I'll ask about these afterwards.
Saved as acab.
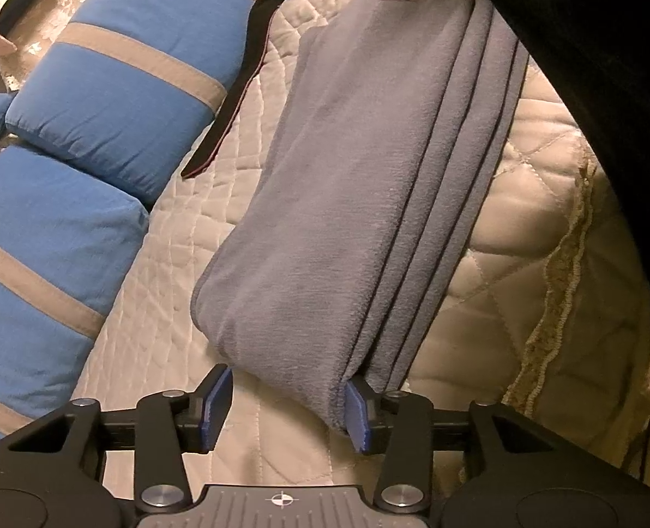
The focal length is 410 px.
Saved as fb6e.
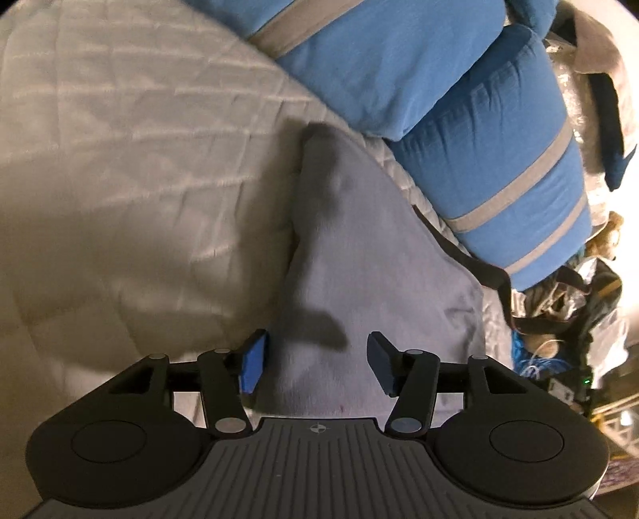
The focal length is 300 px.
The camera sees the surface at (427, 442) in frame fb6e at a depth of 54 millimetres.
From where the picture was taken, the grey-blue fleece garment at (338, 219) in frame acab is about 189 millimetres away.
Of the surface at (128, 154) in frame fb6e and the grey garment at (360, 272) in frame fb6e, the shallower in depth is the surface at (128, 154) in frame fb6e.
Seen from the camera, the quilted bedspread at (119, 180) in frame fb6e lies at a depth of 124 millimetres.
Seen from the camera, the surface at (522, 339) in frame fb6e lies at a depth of 650 millimetres.
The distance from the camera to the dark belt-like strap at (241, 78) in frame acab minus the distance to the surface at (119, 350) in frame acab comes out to 116 millimetres.
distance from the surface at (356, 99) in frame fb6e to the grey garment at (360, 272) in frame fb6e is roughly 211 millimetres
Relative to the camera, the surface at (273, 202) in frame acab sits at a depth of 243 millimetres.
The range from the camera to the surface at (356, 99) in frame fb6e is 290 millimetres.
